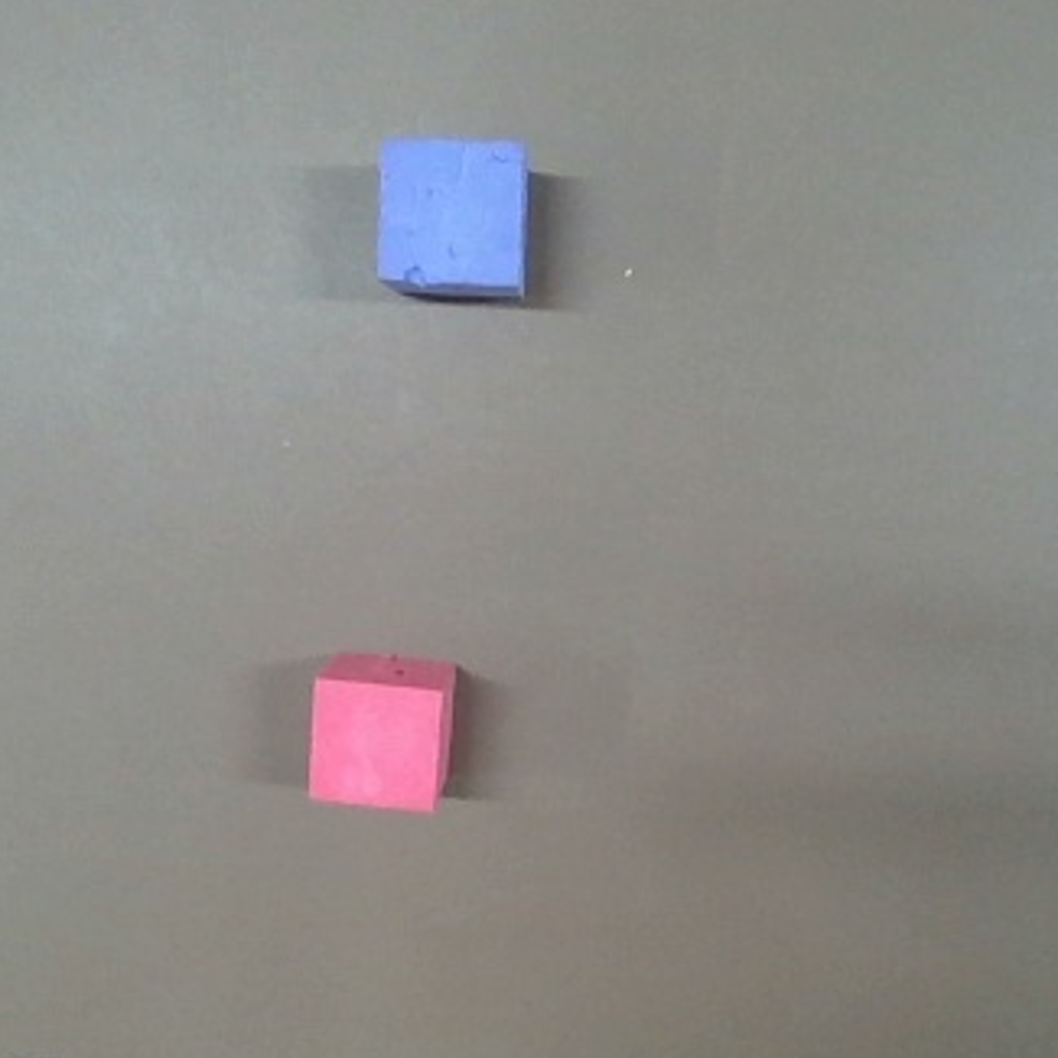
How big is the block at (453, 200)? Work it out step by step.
Physical size: about 6.3 cm
Edge pixels: (450, 294), (456, 141)
Size in the image = sqrt((456 - 450)^2 + (294 - 141)^2) = 153 px
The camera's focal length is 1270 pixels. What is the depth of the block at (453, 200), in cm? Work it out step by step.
Depth = focal length * physical size / size in the image = 1270 * 6.3 / 153 = 52.3 cm
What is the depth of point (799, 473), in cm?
60.8
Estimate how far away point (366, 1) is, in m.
0.575
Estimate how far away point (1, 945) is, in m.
0.671
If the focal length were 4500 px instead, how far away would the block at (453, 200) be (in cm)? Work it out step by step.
Depth = focal length * physical size / size in the image = 4500 * 6.3 / 153 = 185.3 cm
